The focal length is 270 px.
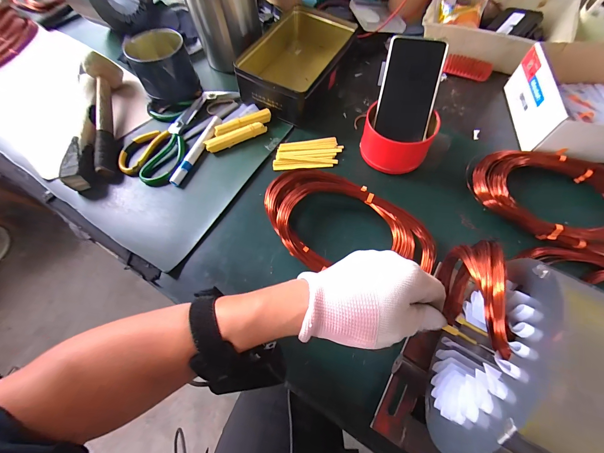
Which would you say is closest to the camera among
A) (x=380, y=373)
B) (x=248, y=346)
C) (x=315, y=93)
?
(x=248, y=346)

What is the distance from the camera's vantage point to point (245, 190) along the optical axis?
0.43 metres

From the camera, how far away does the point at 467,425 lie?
173mm

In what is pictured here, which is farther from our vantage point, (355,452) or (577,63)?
(577,63)

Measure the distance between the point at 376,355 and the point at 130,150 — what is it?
1.651 feet

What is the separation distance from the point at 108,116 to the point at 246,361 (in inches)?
19.65

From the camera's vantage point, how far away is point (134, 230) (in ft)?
1.31

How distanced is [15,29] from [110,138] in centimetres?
54.7

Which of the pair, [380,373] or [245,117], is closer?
[380,373]

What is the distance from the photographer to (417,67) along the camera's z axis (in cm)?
38.6

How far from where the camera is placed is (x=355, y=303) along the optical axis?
20.9cm

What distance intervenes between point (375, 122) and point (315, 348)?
332 millimetres

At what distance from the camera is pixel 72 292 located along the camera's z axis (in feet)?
4.10

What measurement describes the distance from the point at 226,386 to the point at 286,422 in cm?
22.6

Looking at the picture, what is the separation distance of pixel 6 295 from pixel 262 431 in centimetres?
144.1

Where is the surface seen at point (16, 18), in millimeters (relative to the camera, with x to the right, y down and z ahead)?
(-714, -519, 675)

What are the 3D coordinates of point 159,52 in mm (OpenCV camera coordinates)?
(-279, -342, 530)

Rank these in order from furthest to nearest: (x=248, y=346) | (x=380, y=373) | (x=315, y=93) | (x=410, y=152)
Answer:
(x=315, y=93)
(x=410, y=152)
(x=380, y=373)
(x=248, y=346)

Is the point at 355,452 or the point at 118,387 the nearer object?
the point at 118,387

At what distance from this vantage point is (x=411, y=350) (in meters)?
0.29

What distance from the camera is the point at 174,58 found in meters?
0.47

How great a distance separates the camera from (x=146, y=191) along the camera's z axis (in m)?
0.43

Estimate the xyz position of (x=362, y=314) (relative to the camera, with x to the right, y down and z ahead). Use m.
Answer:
(0.047, 0.068, 0.209)
